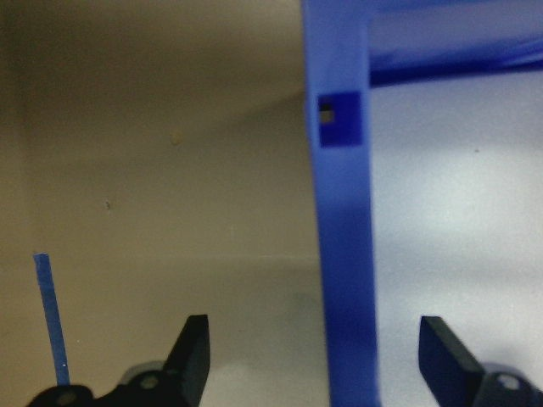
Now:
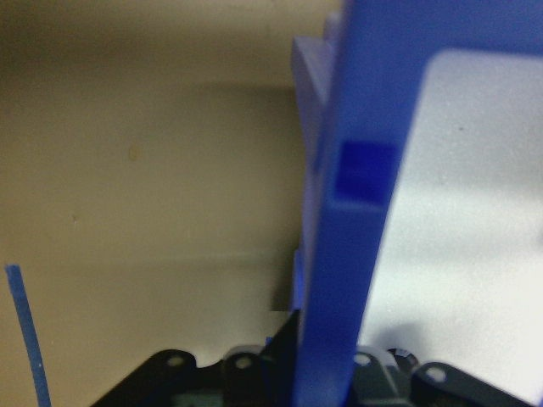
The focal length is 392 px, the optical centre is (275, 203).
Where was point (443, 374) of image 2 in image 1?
on the gripper
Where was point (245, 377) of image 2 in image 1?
on the gripper
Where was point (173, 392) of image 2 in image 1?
on the gripper
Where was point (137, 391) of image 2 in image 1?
on the gripper
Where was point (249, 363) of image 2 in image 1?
on the gripper
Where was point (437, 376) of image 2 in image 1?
on the gripper
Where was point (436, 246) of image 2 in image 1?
out of view
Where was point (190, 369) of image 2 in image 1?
on the gripper
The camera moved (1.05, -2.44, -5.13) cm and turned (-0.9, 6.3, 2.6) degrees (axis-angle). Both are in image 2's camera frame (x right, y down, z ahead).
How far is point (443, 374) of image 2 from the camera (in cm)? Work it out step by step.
Match in image 1: it moves with the camera, so can't triangulate
Depth by eye: about 10.4 cm
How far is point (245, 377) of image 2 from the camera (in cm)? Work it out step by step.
Match in image 1: it moves with the camera, so can't triangulate
Depth by eye: about 10.6 cm
